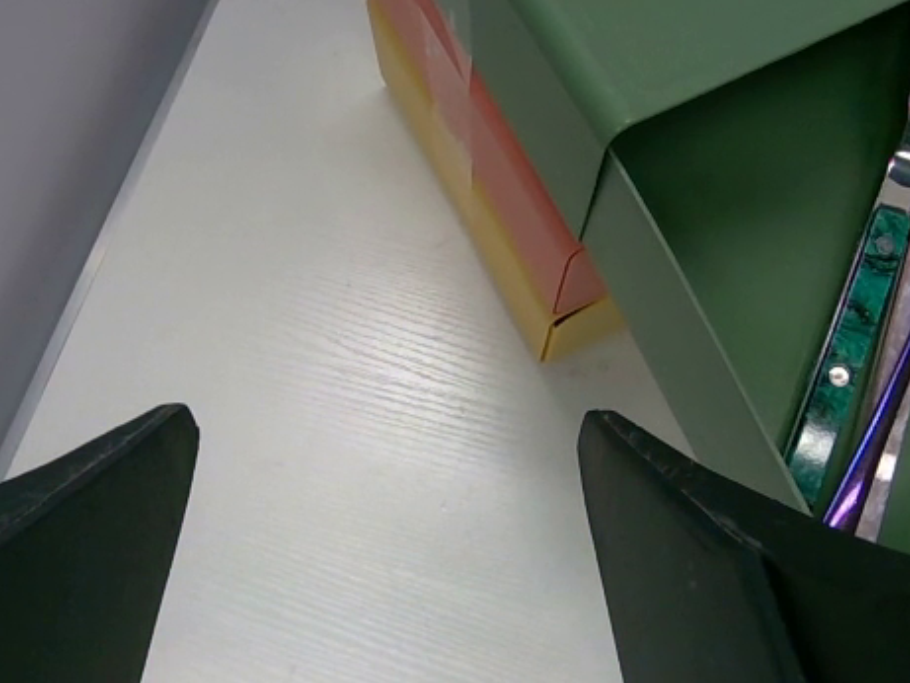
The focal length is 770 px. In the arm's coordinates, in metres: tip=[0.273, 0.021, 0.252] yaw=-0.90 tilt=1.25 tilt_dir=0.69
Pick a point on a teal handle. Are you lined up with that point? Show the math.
Teal handle: pixel (859, 324)
Where the gripper would land, going straight down: (426, 549)
Error right in the picture ≈ 0.141 m
Error up in the picture ≈ 0.052 m
Picture right, in the arm's axes = (cos(yaw), sin(yaw)) = (cos(-0.90), sin(-0.90)) = (0.622, -0.783)
Picture up, in the arm's axes = (-sin(yaw), cos(yaw)) = (0.783, 0.622)
Move = error right × picture right + error up × picture up = 0.141 × (0.622, -0.783) + 0.052 × (0.783, 0.622) = (0.128, -0.078) m
Target = tip + move = (0.273, 0.021) + (0.128, -0.078) = (0.401, -0.057) m
Length of the move = √(0.128² + (-0.078)²) = 0.150 m
Lined up (within 0.02 m)? 0.150 ≥ 0.02, so no
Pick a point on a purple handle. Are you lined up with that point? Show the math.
Purple handle: pixel (845, 510)
Where the gripper would land, going straight down: (426, 549)
Error right in the picture ≈ 0.129 m
Error up in the picture ≈ -0.004 m
Picture right, in the arm's axes = (cos(yaw), sin(yaw)) = (cos(-0.90), sin(-0.90)) = (0.622, -0.783)
Picture up, in the arm's axes = (-sin(yaw), cos(yaw)) = (0.783, 0.622)
Move = error right × picture right + error up × picture up = 0.129 × (0.622, -0.783) + (-0.004) × (0.783, 0.622) = (0.077, -0.103) m
Target = tip + move = (0.273, 0.021) + (0.077, -0.103) = (0.350, -0.082) m
Length of the move = √(0.077² + (-0.103)²) = 0.129 m
Lined up (within 0.02 m)? 0.129 ≥ 0.02, so no
